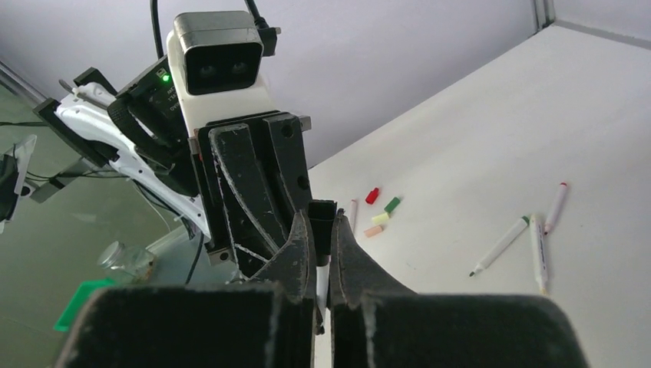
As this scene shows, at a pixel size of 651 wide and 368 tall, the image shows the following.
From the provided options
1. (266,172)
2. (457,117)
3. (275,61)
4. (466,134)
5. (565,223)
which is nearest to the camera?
(266,172)

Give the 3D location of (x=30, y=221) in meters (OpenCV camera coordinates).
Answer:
(-0.978, 0.124, 1.074)

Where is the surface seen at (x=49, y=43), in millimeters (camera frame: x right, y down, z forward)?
(-542, -274, 637)

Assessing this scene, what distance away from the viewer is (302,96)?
2.572 feet

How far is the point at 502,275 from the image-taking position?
41.7 centimetres

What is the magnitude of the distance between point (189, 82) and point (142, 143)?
0.108m

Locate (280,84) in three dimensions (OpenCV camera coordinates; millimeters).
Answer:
(-109, -228, 758)

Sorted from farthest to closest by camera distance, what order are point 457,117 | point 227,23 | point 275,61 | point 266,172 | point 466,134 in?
1. point 275,61
2. point 457,117
3. point 466,134
4. point 266,172
5. point 227,23

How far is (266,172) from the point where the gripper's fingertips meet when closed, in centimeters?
6.0

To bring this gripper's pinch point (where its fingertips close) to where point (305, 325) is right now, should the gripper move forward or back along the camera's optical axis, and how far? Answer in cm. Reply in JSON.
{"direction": "back", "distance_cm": 10.2}

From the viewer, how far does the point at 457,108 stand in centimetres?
68.9

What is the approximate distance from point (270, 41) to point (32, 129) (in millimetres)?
808

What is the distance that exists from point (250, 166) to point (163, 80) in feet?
0.359

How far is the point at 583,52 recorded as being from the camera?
611 mm

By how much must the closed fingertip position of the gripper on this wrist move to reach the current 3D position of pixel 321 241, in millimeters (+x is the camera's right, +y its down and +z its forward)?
(-1, 2, -40)

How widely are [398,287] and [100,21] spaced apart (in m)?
0.791

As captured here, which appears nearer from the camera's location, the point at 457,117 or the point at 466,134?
the point at 466,134

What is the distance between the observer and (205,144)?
0.615ft

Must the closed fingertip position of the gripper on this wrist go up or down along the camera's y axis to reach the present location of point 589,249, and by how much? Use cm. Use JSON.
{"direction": "down", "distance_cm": 6.0}

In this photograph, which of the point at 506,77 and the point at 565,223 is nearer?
the point at 565,223

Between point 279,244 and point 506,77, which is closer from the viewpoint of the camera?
point 279,244

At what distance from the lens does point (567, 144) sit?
0.495 meters

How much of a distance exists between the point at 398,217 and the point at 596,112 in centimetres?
34.6

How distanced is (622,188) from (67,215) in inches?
54.71

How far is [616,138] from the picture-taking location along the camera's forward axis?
462 millimetres

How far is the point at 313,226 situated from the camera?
0.128m

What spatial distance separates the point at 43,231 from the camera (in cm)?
109.7
